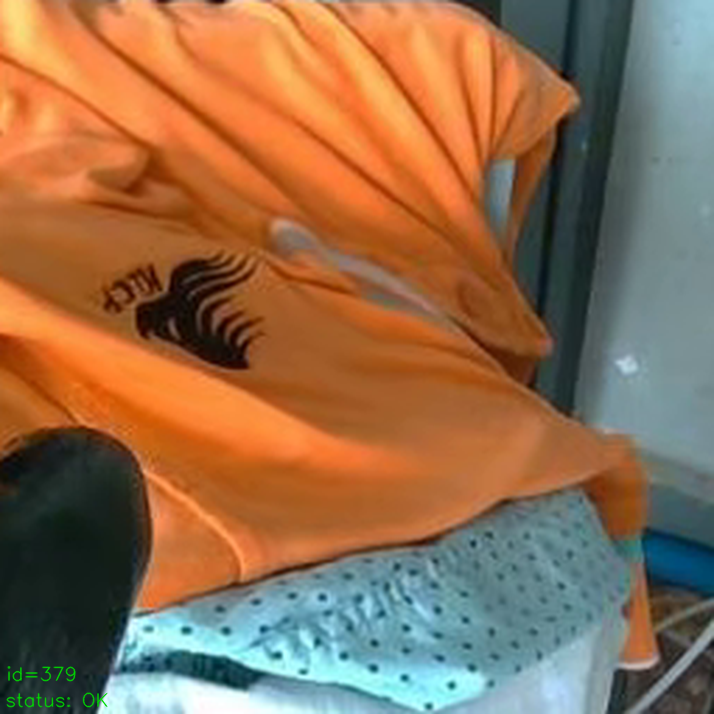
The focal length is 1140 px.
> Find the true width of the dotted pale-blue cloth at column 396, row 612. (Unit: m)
approximately 0.031 metres
